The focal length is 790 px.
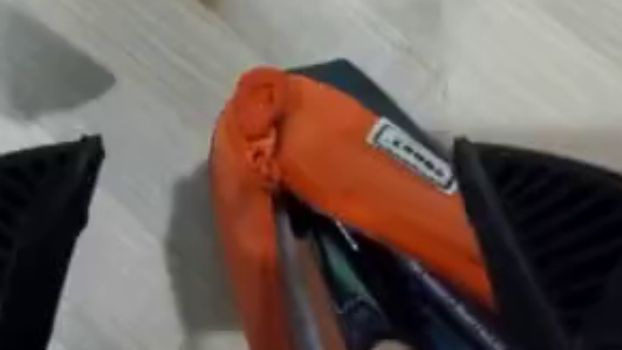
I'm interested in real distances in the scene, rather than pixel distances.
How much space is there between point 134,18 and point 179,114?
0.162 feet

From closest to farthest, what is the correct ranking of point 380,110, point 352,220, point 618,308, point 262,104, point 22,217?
point 618,308 < point 22,217 < point 352,220 < point 262,104 < point 380,110

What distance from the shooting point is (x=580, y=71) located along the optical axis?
1.076 ft

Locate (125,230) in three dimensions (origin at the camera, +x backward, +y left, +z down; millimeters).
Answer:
(-350, 83, 25)

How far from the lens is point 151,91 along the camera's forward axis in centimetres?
34.8

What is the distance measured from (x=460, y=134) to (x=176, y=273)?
137mm

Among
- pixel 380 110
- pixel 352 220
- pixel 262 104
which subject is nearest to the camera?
pixel 352 220

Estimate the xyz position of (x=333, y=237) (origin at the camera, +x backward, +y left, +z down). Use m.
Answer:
(-0.308, -0.008, 0.024)

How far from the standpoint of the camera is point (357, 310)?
0.317 m

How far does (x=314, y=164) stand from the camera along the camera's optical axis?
254mm

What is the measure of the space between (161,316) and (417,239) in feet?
0.493

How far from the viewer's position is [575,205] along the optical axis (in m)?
0.151

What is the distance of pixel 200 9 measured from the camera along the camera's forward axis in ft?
1.132

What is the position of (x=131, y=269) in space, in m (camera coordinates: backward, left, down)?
(-0.350, 0.079, 0.041)

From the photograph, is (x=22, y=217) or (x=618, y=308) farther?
(x=22, y=217)

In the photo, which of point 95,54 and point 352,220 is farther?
point 95,54

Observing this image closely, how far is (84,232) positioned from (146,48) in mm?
87

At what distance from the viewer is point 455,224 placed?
0.247 m

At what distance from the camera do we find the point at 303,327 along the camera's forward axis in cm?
26.9

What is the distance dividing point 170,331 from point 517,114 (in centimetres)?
17.5

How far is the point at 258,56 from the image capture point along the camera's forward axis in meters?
0.342

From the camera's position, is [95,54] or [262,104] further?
[95,54]

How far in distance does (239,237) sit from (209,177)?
0.266 ft
